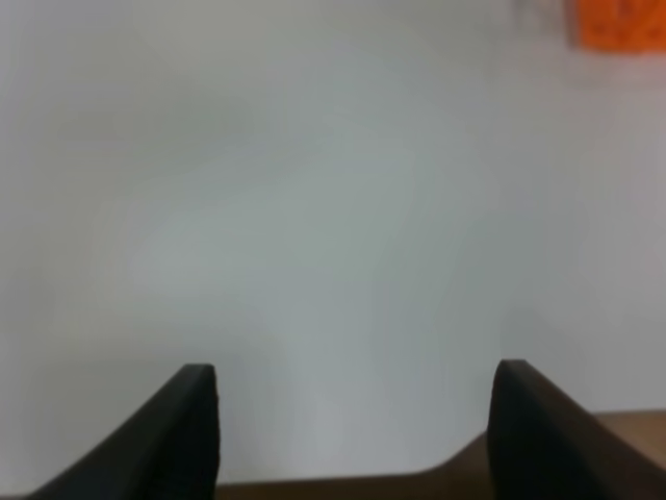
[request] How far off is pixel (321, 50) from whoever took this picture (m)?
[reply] Roughly 0.401 meters
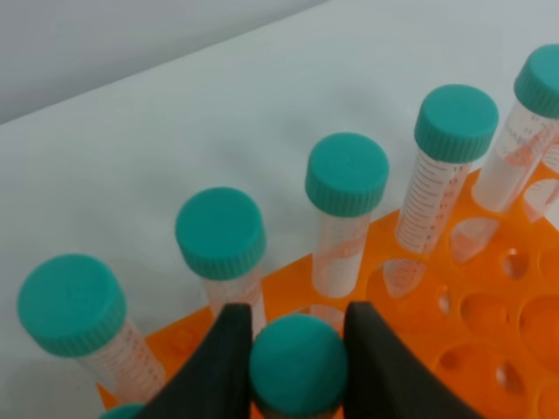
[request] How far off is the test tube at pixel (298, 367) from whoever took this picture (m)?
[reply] Roughly 0.102 meters
